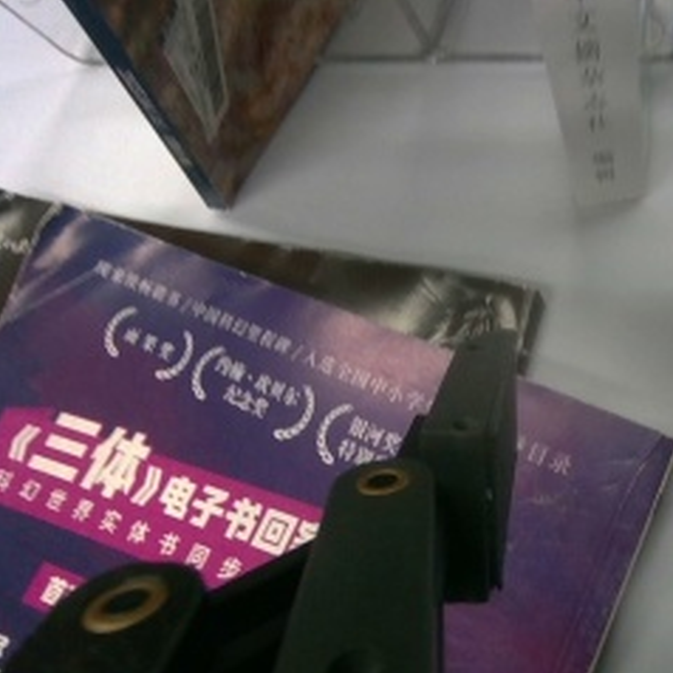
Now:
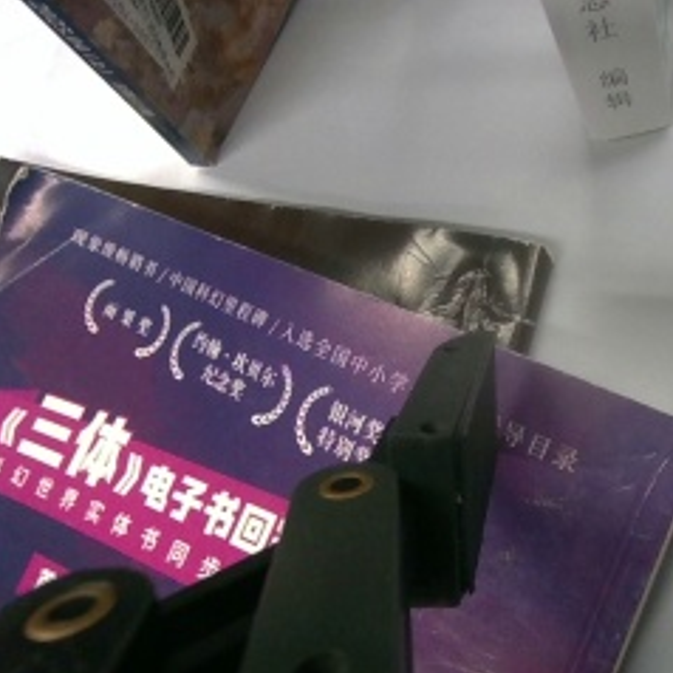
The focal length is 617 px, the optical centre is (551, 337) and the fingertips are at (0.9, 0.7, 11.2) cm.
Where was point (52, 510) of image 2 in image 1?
[64, 521]
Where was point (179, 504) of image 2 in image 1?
[199, 512]
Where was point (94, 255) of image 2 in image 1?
[117, 285]
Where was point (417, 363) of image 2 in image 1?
[433, 381]
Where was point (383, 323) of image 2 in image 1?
[399, 350]
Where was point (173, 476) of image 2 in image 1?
[194, 486]
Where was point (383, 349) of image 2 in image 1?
[400, 372]
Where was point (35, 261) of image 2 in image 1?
[56, 289]
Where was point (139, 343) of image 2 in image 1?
[161, 366]
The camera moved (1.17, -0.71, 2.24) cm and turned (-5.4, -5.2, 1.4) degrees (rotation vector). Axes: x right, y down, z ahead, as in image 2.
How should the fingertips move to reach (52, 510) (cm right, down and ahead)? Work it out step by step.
Match in image 1: (64, 521)
Lens distortion: small
With the camera's turn undone = (64, 521) rotated by (5.4, 5.2, -1.4) degrees = (162, 460)
Shift in x = 162 - 52 = 110 px
Pixels from centre = 162 - 551 = -389 px
Depth = (focal length × move right - pixels from centre × move ahead) / shift = (617 × 1.17 - (-389) × 2.24) / 110 = (721.89 - (-871.36)) / 110 = 1593.25 / 110 = 14.5 cm
Right of the camera ≈ -11.9 cm
Down from the camera ≈ 4.1 cm
Offset = (right, down, depth) - fingertips = (-11.9, 4.1, 14.5) - (0.9, 0.7, 11.2) = (-12.8, 3.4, 3.3) cm
If I closed now, would that point be between the fingertips? no
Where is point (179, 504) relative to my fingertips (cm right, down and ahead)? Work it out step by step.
Match in image 1: (199, 512)
Lens distortion: small
With the camera's turn undone = (199, 512) rotated by (5.4, 5.2, -1.4) degrees = (280, 452)
Shift in x = 280 - 179 = 101 px
Pixels from centre = 280 - 551 = -271 px
Depth = (focal length × move right - pixels from centre × move ahead) / shift = (617 × 1.17 - (-271) × 2.24) / 101 = (721.89 - (-607.04)) / 101 = 1328.93 / 101 = 13.2 cm
Right of the camera = (x - centre x) × depth / focal length = (179 - 551) × 13.2 / 617 = -8.0 cm
Down from the camera = (y - centre y) × depth / focal length = (504 - 337) × 13.2 / 617 = 3.6 cm
Offset = (right, down, depth) - fingertips = (-8.0, 3.6, 13.2) - (0.9, 0.7, 11.2) = (-8.9, 2.9, 2.0) cm
If I closed now, would that point be between the fingertips? no
